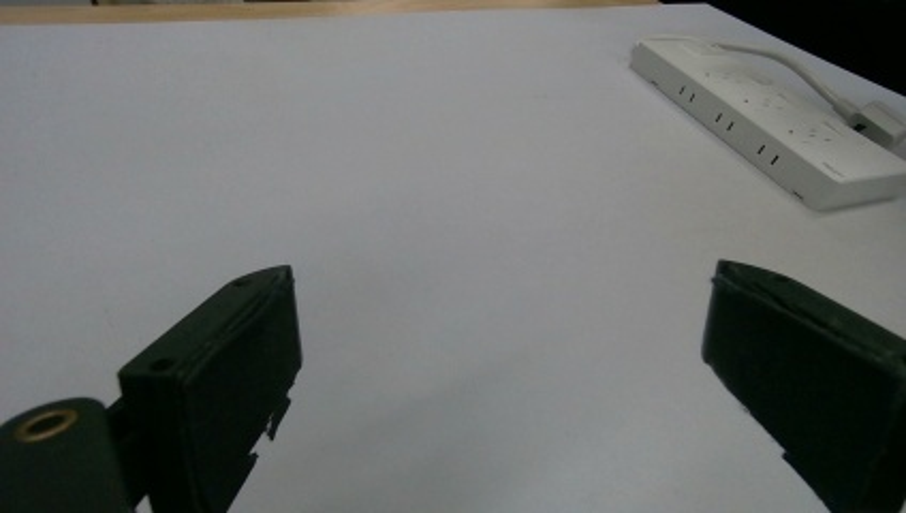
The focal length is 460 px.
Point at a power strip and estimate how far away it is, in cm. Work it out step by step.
Pixel: (766, 116)
Edges: (647, 41), (878, 198)
Size in the image = √((878 - 647)² + (198 - 41)²) = 279 px
Actual size ≈ 21.2 cm
Distance from the camera = focal length × actual size / size in the image = 460 × 21.2 / 279 = 35.0 cm
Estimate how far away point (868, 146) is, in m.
0.327
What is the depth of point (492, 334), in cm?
19.1
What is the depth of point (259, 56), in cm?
33.0
